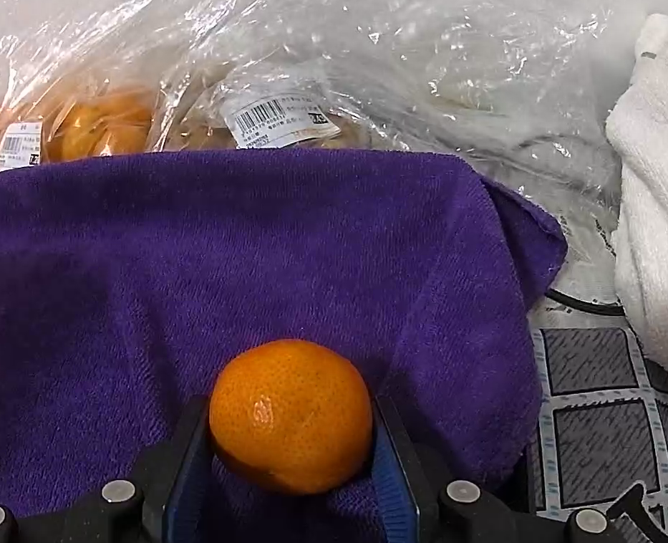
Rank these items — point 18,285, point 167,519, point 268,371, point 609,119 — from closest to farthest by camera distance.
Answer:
point 167,519, point 268,371, point 18,285, point 609,119

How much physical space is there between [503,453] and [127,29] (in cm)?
30.8

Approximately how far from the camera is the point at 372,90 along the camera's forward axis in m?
0.209

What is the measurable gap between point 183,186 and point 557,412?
0.554 feet

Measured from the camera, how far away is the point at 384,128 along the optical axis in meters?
0.195

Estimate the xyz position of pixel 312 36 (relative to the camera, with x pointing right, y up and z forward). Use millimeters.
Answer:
(-9, 131, 221)

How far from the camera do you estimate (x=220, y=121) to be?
0.669 feet

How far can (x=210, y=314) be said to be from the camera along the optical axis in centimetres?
15.7

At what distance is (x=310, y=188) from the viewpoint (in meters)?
0.172

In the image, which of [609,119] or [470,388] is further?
[609,119]

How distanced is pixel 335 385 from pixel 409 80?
0.181 metres

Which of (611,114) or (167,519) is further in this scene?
(611,114)

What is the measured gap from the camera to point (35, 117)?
9.25 inches

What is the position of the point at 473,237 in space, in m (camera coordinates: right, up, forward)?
(0.047, 0.012, 0.142)

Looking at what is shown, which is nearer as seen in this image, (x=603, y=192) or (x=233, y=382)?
(x=233, y=382)

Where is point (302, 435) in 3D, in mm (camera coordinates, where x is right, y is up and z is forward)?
(-7, -37, 94)

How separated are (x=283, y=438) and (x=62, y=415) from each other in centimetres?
9.1

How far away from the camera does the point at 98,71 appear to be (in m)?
0.247

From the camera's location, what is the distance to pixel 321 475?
95mm

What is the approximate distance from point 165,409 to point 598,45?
0.952 ft

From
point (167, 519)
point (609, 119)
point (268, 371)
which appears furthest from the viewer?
point (609, 119)

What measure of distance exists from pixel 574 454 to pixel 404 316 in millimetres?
76

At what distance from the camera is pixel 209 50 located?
0.763 feet
